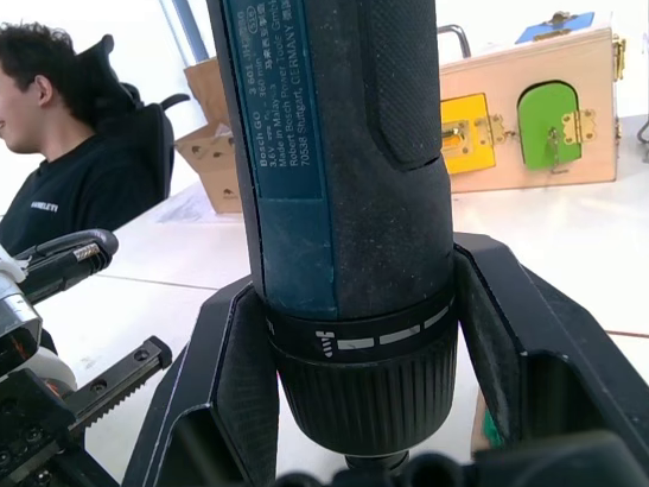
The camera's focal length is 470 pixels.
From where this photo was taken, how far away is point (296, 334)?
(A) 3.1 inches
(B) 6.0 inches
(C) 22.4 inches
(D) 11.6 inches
A

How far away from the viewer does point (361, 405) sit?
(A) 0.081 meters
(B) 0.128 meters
A

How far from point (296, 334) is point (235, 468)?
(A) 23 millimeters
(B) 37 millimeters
A

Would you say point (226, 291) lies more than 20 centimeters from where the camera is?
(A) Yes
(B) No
B

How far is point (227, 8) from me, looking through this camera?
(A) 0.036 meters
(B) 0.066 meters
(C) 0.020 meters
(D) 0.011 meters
B

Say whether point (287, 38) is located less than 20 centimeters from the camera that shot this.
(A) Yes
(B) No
A

